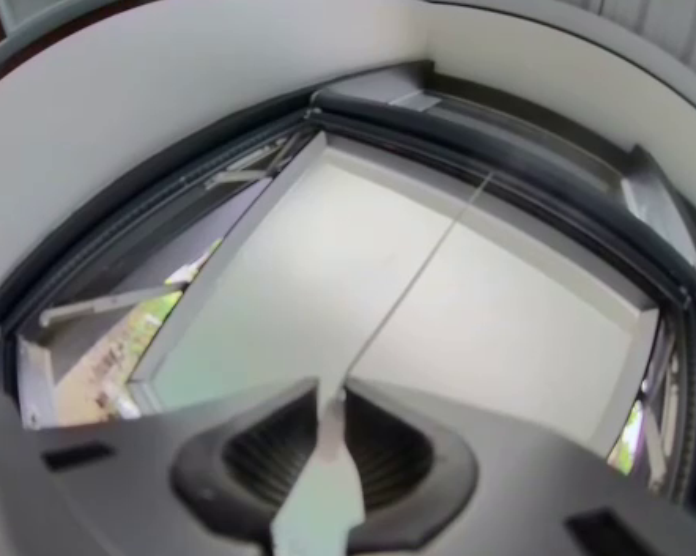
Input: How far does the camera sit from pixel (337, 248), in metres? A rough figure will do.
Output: 0.45
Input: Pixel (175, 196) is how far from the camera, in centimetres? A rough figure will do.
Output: 32
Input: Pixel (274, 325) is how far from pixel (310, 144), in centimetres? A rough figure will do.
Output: 41
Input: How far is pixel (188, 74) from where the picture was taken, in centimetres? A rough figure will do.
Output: 27
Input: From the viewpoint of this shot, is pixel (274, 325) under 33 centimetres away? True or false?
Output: False.
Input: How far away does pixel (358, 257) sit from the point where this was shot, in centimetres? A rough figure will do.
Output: 44
